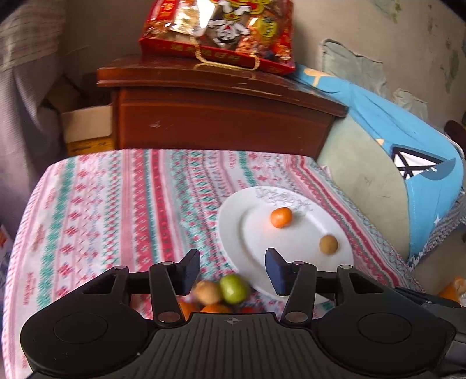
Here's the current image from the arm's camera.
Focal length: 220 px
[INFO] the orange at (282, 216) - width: 3.3 cm
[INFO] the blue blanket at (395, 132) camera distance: 31.6 cm
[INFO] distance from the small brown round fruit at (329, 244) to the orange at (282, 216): 7.9 cm
